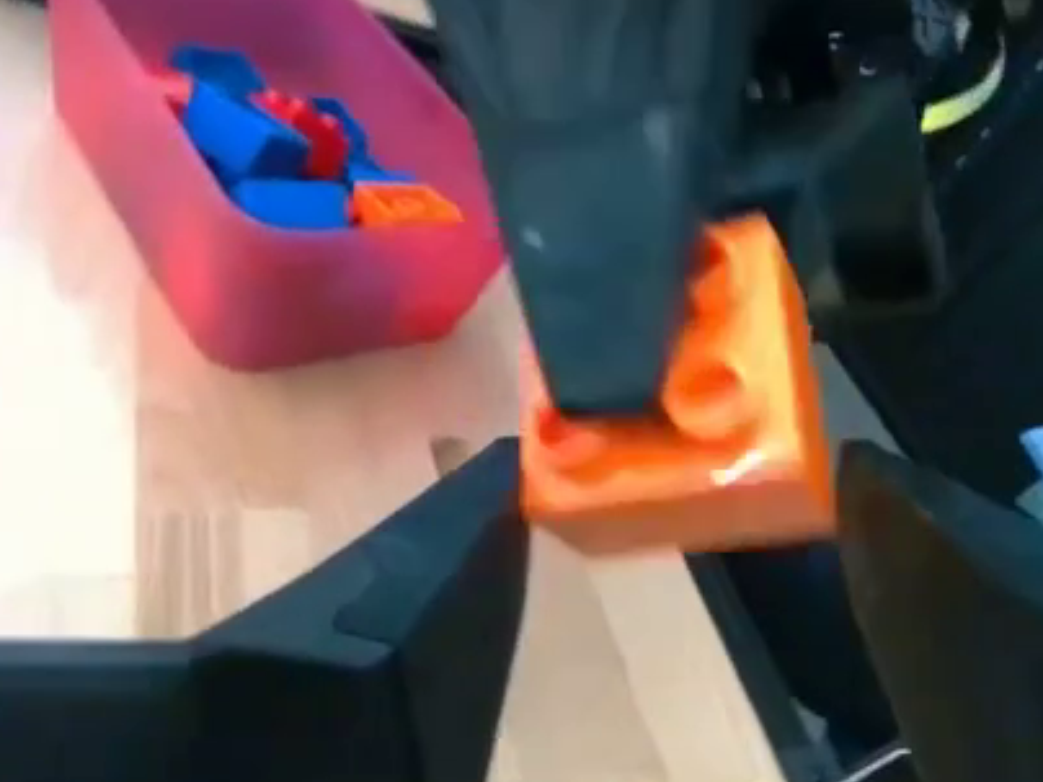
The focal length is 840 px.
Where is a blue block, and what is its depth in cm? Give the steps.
Pixel: (295, 205)
Opposite edges: (236, 203), (347, 203)
Apparent size = 347 - 236 = 111 px
Physical size ~ 3.4 cm
Distance = focal length * physical size / apparent size = 840 * 3.4 / 111 = 25.7 cm
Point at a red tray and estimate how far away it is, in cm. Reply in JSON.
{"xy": [287, 298], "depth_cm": 27.4}
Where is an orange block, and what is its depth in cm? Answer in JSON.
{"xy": [695, 478], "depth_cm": 8.6}
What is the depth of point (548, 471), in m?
0.093
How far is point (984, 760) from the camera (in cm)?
7.2
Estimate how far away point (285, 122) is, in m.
0.307
